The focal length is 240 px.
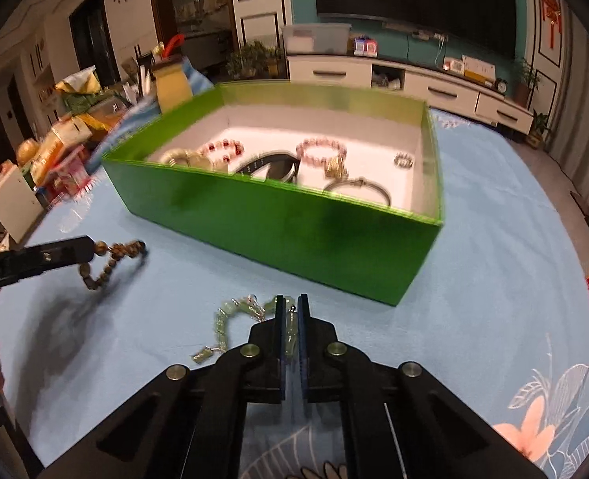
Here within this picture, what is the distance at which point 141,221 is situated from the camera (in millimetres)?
214

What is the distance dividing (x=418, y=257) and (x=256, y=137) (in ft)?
0.887

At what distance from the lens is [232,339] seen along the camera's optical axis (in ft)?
0.445

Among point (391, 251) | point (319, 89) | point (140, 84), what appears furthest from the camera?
point (140, 84)

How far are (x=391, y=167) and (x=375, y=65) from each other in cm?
166.9

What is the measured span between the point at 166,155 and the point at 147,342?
6.93 inches

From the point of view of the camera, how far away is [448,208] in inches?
7.70

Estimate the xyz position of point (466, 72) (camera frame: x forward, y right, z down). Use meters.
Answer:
(1.196, 1.363, -1.326)

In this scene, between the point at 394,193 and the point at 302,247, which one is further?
the point at 394,193

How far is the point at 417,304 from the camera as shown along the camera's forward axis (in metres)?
0.140

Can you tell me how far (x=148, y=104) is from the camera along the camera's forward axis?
35.0 cm

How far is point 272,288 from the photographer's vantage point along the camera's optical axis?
0.158 metres

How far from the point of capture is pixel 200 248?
185mm

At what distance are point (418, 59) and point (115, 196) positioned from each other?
7.091 feet

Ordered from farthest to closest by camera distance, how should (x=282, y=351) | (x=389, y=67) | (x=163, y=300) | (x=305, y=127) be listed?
1. (x=389, y=67)
2. (x=305, y=127)
3. (x=163, y=300)
4. (x=282, y=351)

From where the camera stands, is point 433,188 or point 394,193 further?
point 394,193

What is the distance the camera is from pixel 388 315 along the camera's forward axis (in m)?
0.138

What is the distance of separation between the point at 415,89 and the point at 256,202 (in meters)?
1.835

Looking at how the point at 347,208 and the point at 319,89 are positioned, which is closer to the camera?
the point at 347,208

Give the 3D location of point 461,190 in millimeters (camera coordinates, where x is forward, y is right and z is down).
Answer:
(212, 180, -53)

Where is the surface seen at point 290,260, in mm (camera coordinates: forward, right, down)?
(150, -3, 13)

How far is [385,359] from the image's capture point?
0.395 ft

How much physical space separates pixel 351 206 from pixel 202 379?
0.087 metres
